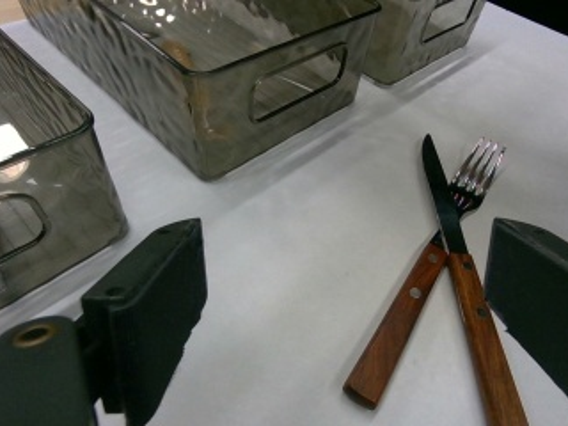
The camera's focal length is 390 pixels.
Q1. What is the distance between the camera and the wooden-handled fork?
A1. 0.27 metres.

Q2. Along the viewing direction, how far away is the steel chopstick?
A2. I don't see a steel chopstick.

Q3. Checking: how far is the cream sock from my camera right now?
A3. There isn't a cream sock in this view.

